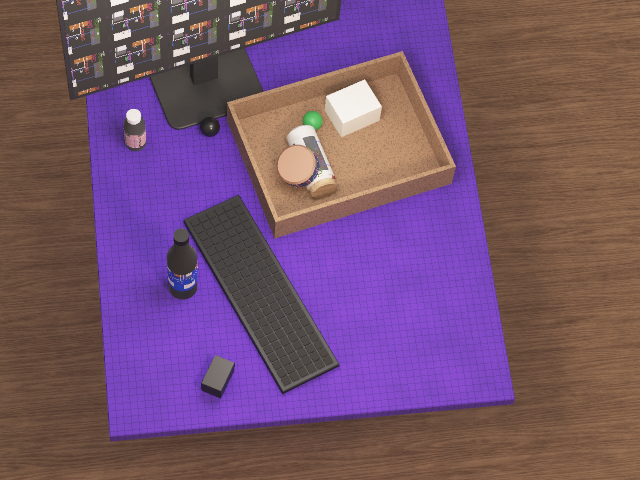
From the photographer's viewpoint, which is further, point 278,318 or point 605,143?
point 605,143

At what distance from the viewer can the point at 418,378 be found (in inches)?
140.82

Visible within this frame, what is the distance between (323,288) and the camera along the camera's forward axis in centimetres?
365.5

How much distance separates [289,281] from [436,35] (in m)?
0.70

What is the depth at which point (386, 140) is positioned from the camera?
12.524ft

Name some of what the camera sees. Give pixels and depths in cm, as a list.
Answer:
- bottle (134, 130): 370.2 cm
- ball (313, 119): 378.4 cm

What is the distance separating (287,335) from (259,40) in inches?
25.29

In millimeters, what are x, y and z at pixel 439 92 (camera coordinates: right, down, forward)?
(260, -321, 3882)

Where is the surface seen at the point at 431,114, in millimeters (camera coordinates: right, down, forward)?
(236, -265, 3768)

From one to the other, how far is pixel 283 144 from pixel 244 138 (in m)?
0.11

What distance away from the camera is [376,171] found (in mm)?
3782

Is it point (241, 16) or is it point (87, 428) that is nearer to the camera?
point (241, 16)

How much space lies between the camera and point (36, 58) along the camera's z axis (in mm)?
4584

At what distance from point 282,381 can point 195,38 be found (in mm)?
730

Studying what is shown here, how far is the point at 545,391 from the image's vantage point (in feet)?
13.92

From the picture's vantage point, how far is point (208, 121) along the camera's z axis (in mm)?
3769

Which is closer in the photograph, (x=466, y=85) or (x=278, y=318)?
(x=278, y=318)

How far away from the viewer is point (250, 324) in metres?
3.59
